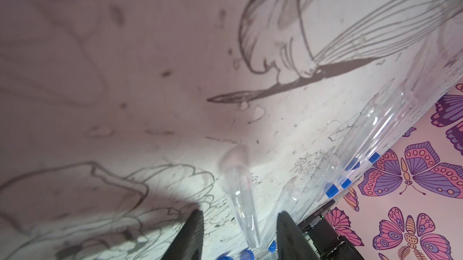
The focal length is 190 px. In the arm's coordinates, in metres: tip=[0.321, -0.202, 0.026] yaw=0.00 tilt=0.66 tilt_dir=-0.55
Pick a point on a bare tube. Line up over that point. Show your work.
Bare tube: at (239, 192)
Going straight down, the gripper lands at: (229, 199)
Error right in the image: about 0.006 m
Error up in the image: about 0.002 m
Image right, in the arm's axes = (cos(yaw), sin(yaw)) = (cos(0.00), sin(0.00)) = (1.000, 0.000)
Image up, in the arm's axes = (-sin(yaw), cos(yaw)) = (0.000, 1.000)
Move = error right * image right + error up * image up = 0.006 * (1.000, 0.000) + 0.002 * (0.000, 1.000) = (0.006, 0.002) m
New position = tip + move = (0.321, -0.202) + (0.006, 0.002) = (0.327, -0.200) m
Length of the move = sqrt(0.006^2 + 0.002^2) = 0.006 m
Lined up before the move (within 0.02 m)? 0.006 < 0.02, so yes
